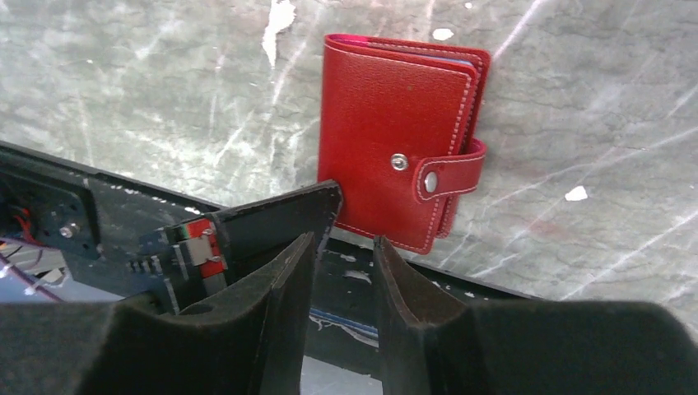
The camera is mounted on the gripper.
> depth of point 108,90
22.9 cm
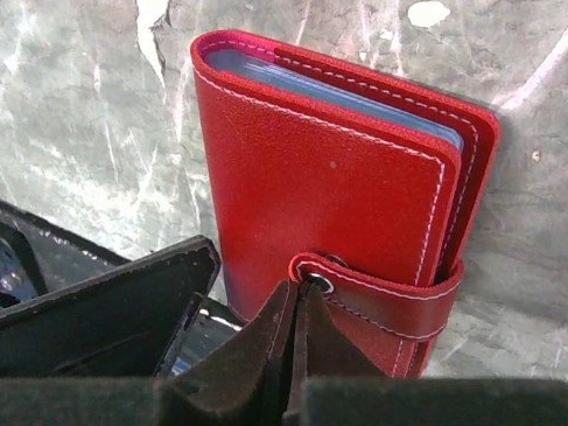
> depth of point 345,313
14.4 cm
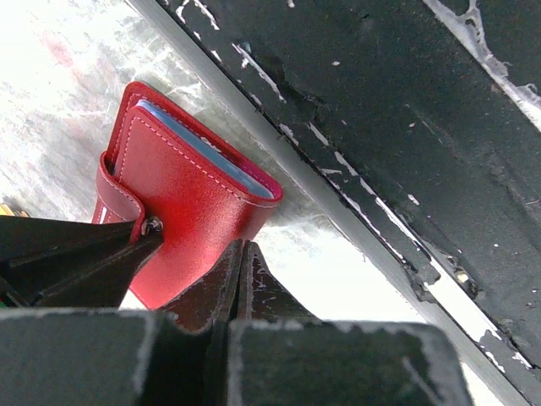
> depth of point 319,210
14.9 cm
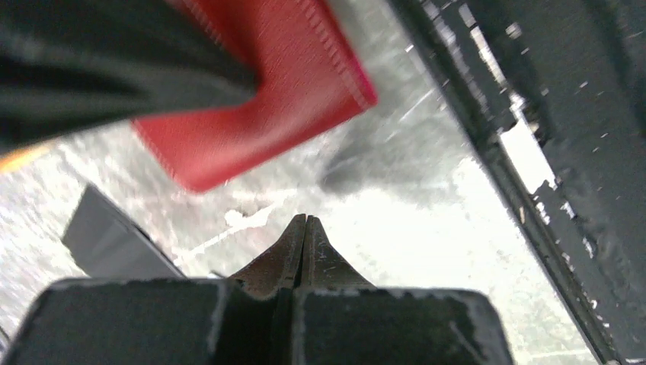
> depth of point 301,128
14.2 cm
